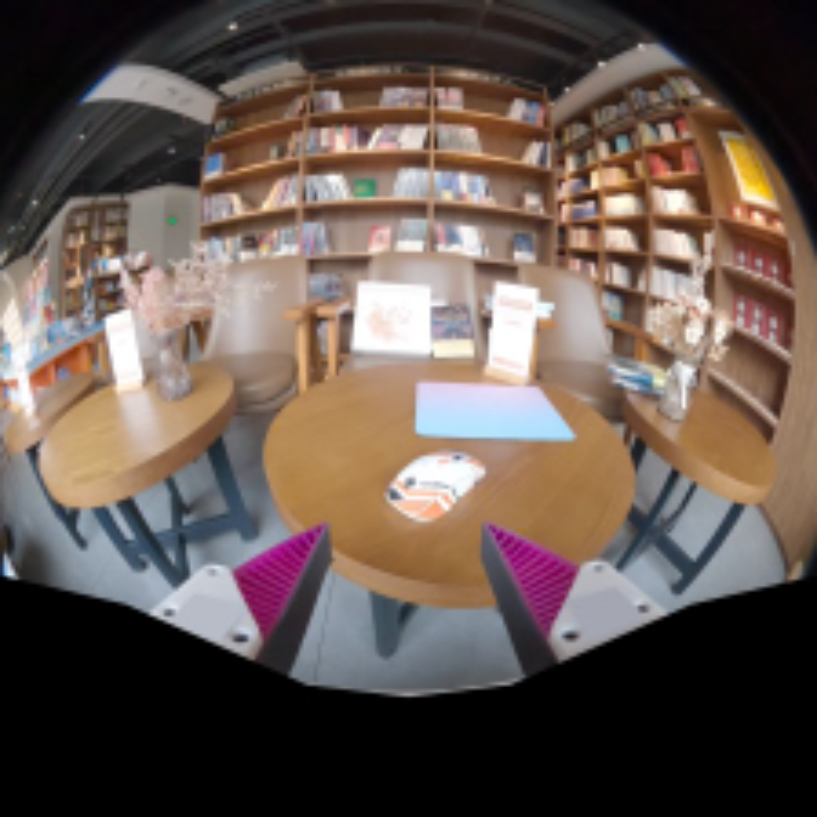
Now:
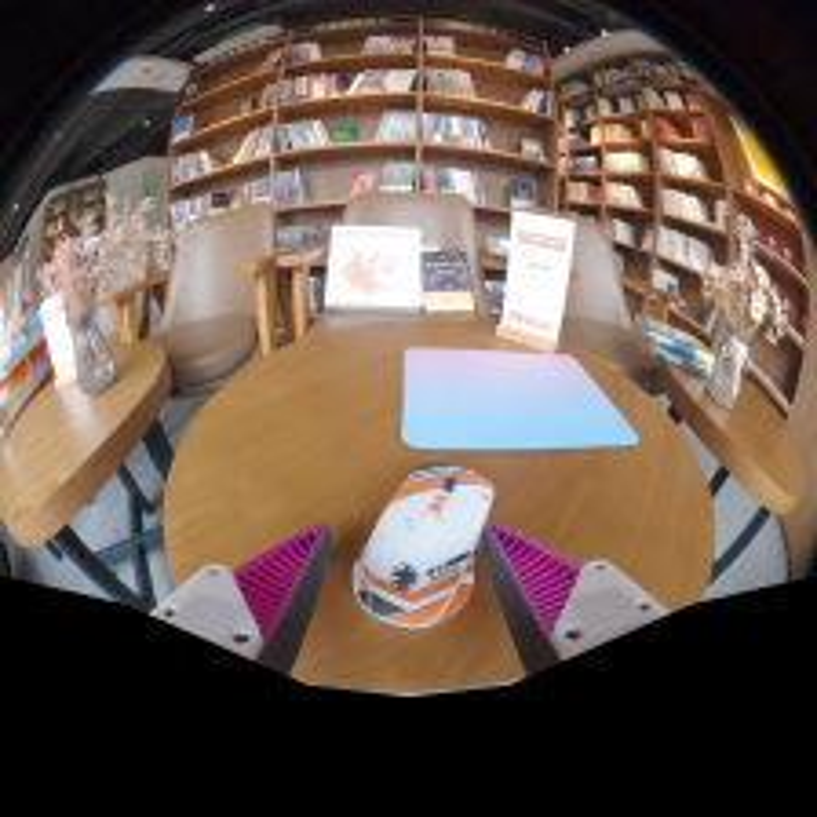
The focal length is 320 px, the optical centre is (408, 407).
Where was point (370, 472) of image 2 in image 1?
[396, 447]
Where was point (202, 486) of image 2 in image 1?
[291, 453]
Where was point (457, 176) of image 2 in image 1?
[465, 231]
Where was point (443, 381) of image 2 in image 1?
[442, 402]
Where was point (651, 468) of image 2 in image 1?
[581, 454]
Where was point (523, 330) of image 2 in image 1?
[503, 369]
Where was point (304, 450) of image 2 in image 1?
[356, 436]
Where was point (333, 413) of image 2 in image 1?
[372, 418]
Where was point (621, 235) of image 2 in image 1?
[618, 278]
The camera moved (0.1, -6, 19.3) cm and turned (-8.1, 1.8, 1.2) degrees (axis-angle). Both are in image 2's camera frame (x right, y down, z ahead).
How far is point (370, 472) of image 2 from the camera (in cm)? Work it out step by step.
In image 1: (396, 447)
Lens distortion: small
With the camera's turn undone = (396, 447) rotated by (8.1, -1.8, -1.2) degrees = (386, 402)
Shift in y = 402 - 472 = -70 px
Pixels from centre = 402 - 407 = -5 px
Depth = (focal length · move down - pixels from centre · move ahead) / shift = (320 · (-6) - (-5) · 19.3) / (-70) = (-1920 - (-96.5)) / (-70) = -1823.5 / (-70) = 26.1 cm
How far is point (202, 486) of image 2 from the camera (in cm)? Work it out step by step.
In image 1: (291, 453)
Lens distortion: too large to triangulate
Depth ≈ 22.3 cm
